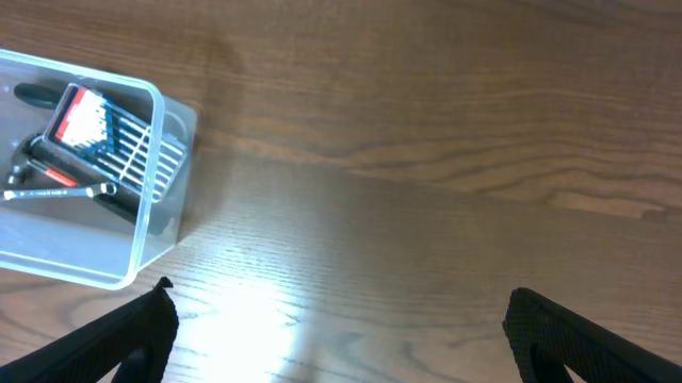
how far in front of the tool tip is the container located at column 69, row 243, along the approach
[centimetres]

26.1 centimetres

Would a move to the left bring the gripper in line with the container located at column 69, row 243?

yes

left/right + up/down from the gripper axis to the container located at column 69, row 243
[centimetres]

31.2 centimetres left; 14.9 centimetres down

